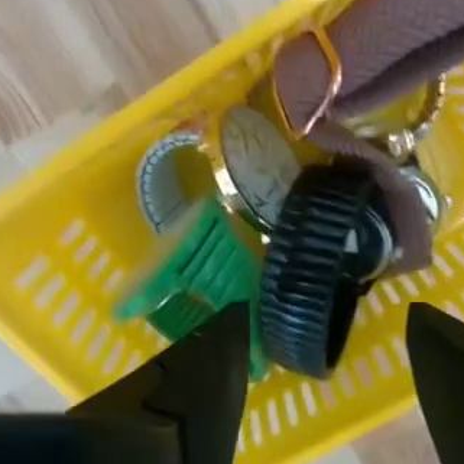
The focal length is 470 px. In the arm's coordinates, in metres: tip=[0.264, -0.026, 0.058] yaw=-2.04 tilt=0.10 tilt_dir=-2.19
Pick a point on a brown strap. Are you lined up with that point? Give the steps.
Brown strap: at (402, 36)
Spot straight below the gripper: (318, 285)
Error right in the picture ~ 0.012 m
Error up in the picture ~ 0.061 m
Picture right, in the arm's axes = (cos(yaw), sin(yaw)) = (cos(-2.04), sin(-2.04)) = (-0.452, -0.892)
Picture up, in the arm's axes = (-sin(yaw), cos(yaw)) = (0.892, -0.452)
Move = error right * picture right + error up * picture up = 0.012 * (-0.452, -0.892) + 0.061 * (0.892, -0.452) = (0.049, -0.038) m
Target = tip + move = (0.264, -0.026) + (0.049, -0.038) = (0.313, -0.064) m
Length of the move = sqrt(0.049**2 + (-0.038)**2) = 0.062 m
Lined up (within 0.02 m)? 0.062 >= 0.02, so no
